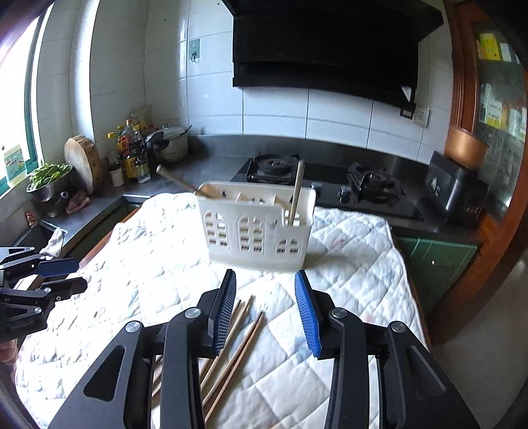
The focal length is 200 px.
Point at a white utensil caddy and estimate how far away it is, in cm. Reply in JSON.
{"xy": [246, 230], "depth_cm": 32.7}
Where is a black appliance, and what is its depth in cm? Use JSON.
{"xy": [356, 188], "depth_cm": 75.2}
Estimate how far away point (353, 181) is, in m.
0.80
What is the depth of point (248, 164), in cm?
92.5
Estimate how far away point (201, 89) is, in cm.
89.1
